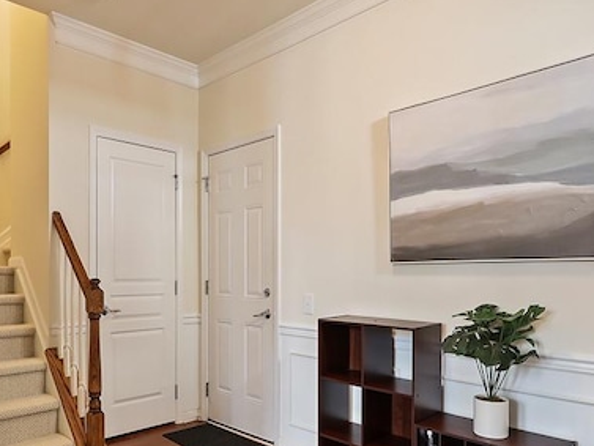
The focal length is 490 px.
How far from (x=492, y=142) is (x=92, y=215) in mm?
2550

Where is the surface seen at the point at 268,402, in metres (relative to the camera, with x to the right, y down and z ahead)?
(-0.20, 1.24, 3.26)

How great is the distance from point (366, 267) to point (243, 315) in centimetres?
114

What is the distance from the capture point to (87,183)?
3.34 meters

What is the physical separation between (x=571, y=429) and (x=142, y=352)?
2.72 metres

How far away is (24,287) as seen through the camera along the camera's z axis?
3301 mm

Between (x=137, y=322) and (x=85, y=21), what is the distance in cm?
210

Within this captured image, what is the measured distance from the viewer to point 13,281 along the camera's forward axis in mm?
3413

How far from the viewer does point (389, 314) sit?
269 centimetres

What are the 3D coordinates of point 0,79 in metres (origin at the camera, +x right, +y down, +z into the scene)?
(-2.68, -1.28, 4.36)

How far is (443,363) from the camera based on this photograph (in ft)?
8.06

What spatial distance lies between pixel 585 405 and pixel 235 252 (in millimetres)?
2352

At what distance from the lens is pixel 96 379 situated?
2.63 meters

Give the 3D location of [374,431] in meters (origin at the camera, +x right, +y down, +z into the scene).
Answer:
(0.40, 1.10, 2.51)

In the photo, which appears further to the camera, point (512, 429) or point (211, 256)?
point (211, 256)

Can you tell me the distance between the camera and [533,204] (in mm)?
2199

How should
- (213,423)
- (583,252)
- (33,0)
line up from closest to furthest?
(583,252) → (33,0) → (213,423)

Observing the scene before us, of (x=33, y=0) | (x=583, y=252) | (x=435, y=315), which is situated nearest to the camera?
(x=583, y=252)

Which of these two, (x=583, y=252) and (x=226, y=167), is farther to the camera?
(x=226, y=167)

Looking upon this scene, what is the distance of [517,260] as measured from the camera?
2.25 m

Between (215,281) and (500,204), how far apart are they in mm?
2232

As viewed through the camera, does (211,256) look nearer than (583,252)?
No

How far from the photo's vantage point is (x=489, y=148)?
7.71 ft
